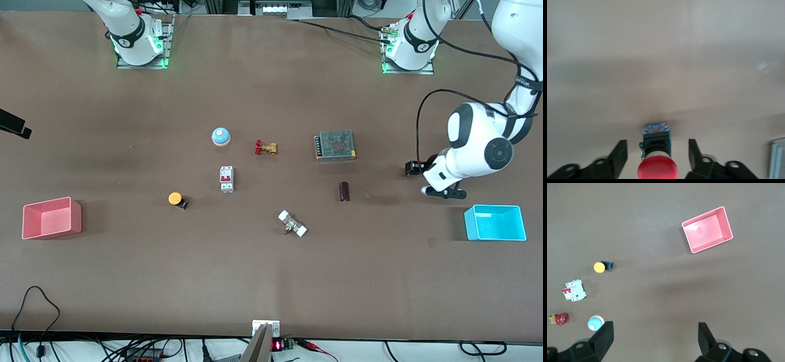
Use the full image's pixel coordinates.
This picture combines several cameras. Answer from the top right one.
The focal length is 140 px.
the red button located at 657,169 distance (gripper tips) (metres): 0.027
